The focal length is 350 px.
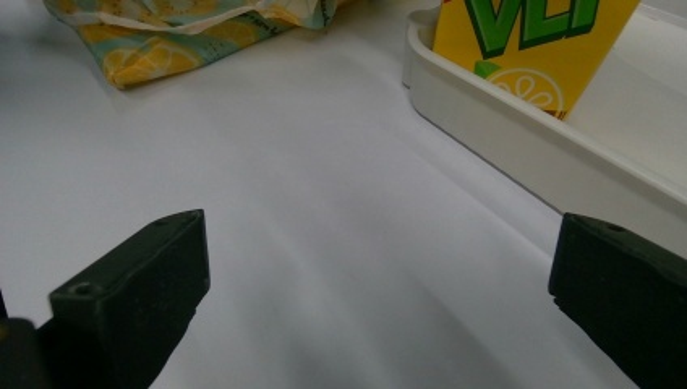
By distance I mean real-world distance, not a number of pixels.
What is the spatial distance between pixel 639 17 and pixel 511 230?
21.2cm

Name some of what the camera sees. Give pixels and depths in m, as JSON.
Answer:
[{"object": "tray wall", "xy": [519, 138], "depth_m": 0.140}, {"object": "carton", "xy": [525, 41], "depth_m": 0.139}]

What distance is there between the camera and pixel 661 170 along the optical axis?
159mm

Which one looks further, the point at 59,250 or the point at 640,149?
the point at 640,149

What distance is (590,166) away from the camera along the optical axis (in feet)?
0.404

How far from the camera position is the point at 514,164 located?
0.151 metres

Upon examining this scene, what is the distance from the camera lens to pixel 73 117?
0.192 meters

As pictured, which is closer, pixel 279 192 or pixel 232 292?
pixel 232 292

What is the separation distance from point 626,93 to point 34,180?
307 millimetres

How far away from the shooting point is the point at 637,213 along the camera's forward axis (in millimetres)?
119

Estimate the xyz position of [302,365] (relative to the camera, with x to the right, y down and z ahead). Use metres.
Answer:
(-0.013, 0.057, 0.116)

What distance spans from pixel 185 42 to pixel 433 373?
0.688 ft

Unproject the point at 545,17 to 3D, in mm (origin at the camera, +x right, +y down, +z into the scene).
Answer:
(76, -66, 130)

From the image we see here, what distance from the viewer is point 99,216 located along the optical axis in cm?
15.4

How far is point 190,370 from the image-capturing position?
0.381 feet

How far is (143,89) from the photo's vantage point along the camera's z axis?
205 mm

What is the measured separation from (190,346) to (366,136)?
0.118 meters

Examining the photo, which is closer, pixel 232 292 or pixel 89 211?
pixel 232 292
